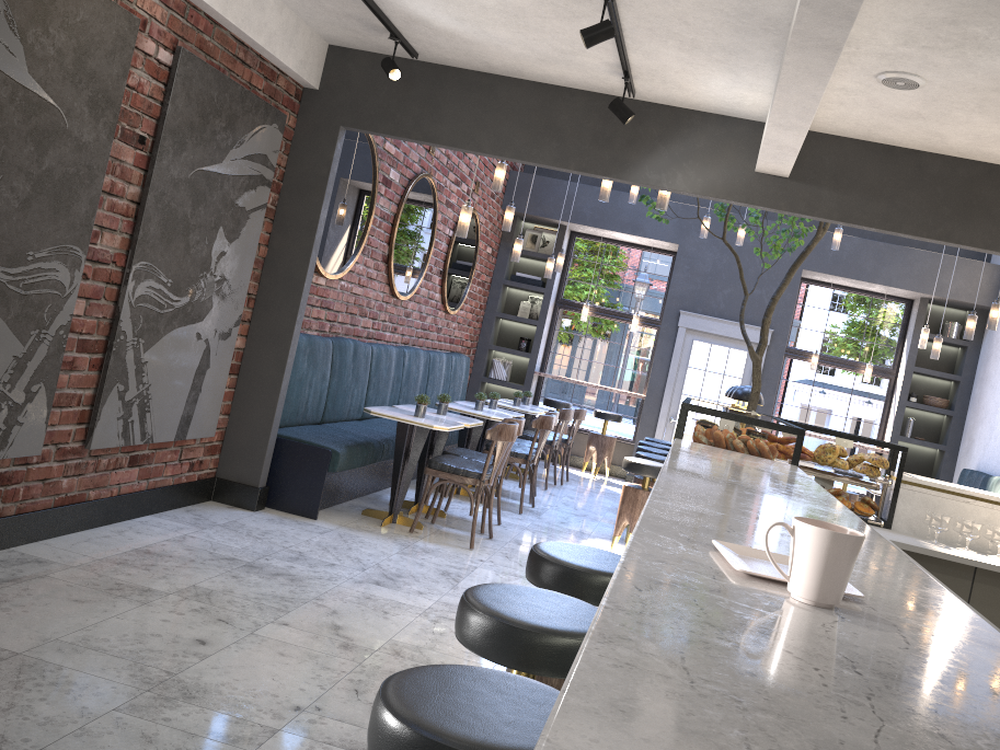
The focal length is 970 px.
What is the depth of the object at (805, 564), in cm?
130.7
